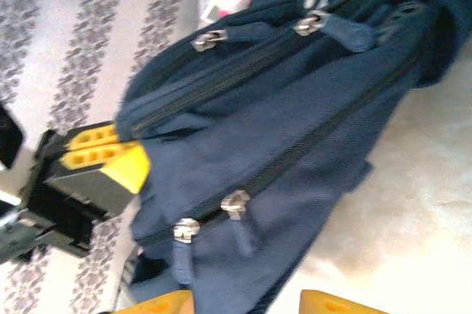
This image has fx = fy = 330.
(1) Pulling the black zip at pixel x=308, y=142 to centre it in the picture: is the leading edge its right or left side?
Solution: Left
(2) To slide the black zip at pixel x=308, y=142 to the horizontal centre of the photo, which way should it move, left or right?
Solution: Left
